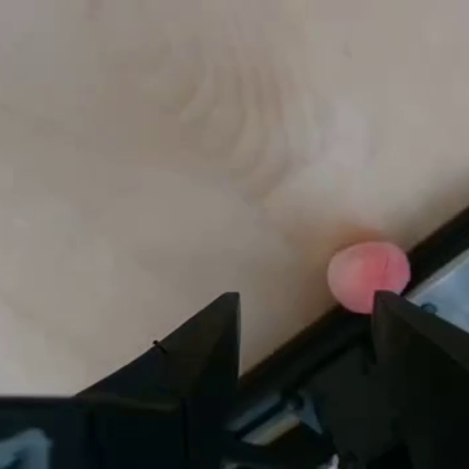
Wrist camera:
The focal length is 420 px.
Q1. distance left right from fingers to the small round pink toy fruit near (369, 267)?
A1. 3.2 cm to the right

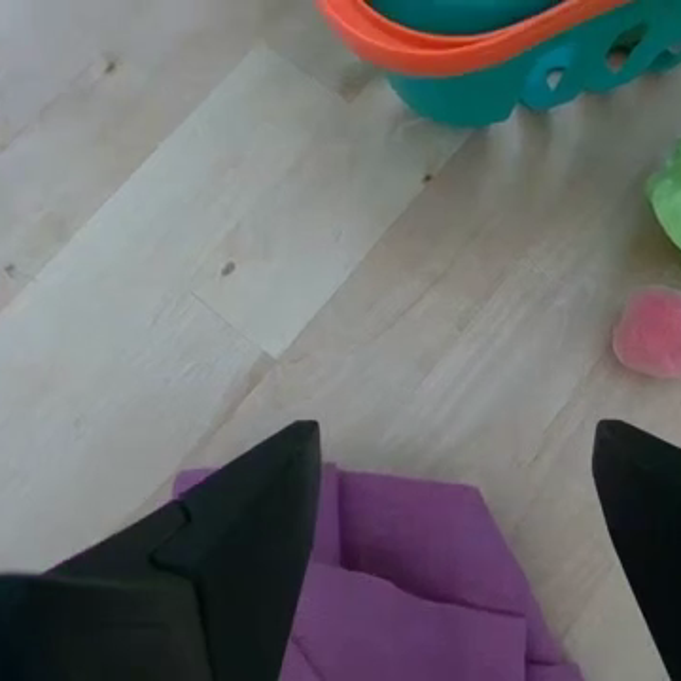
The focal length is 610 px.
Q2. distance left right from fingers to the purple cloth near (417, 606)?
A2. 0.7 cm to the left

